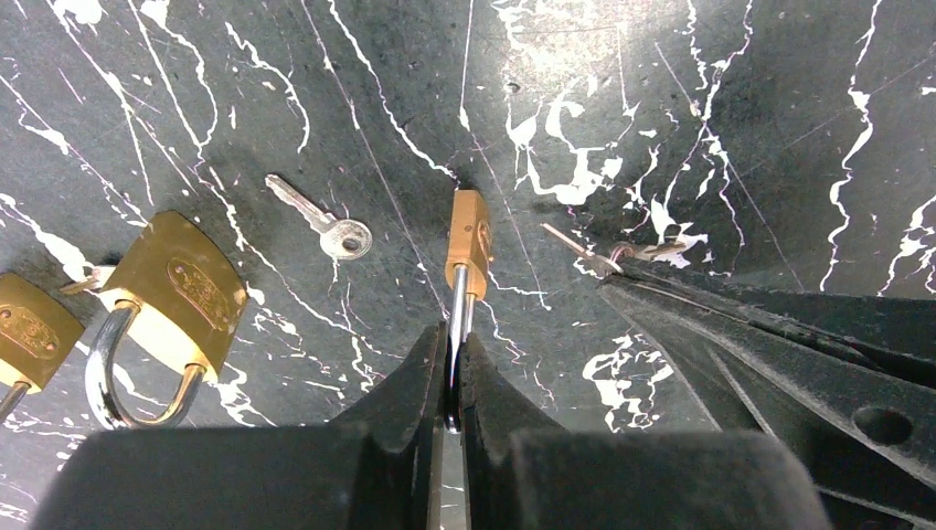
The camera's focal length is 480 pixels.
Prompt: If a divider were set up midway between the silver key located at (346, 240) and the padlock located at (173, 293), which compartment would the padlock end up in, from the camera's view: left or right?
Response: left

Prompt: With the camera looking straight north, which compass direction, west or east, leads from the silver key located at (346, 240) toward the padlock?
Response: west

